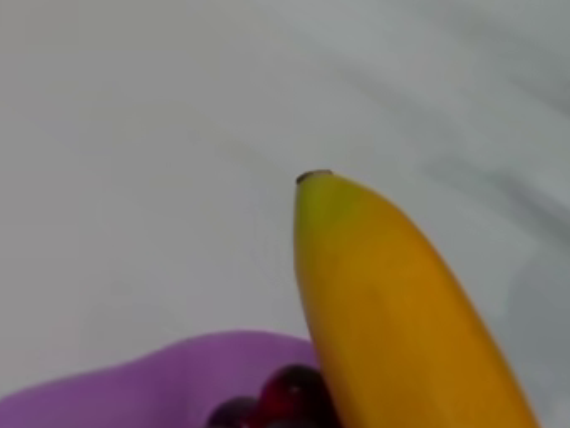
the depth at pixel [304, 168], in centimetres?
Roughly 39 cm from the viewpoint.

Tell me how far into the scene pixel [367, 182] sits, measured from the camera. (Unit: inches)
It's roughly 15 in from the lens.

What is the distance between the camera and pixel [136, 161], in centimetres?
About 37 cm from the camera.

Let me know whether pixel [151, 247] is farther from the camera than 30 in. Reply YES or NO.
NO

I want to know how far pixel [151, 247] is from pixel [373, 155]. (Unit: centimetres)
That's roughly 10 cm.

